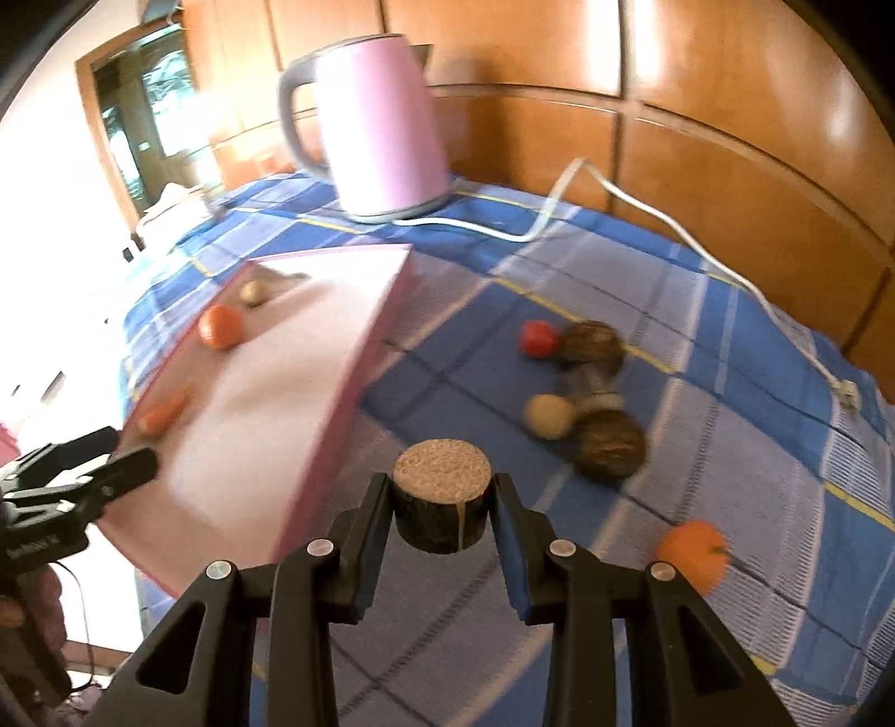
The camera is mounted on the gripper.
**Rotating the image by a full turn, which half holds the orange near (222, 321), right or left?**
left

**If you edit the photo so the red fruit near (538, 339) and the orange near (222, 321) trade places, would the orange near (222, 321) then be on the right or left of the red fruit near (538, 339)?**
right

